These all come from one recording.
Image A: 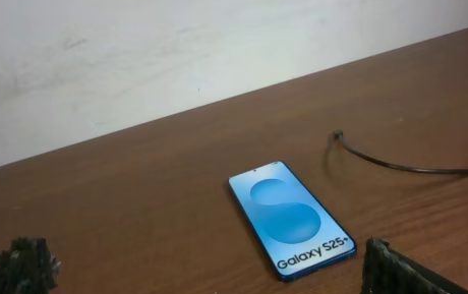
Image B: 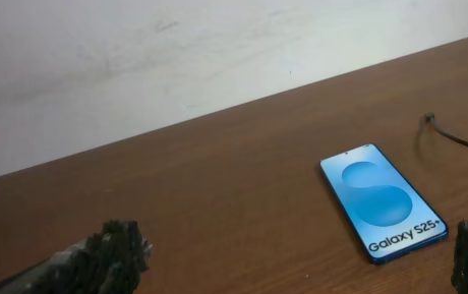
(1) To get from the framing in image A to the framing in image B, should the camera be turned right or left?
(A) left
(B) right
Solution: A
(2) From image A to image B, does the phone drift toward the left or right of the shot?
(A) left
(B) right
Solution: B
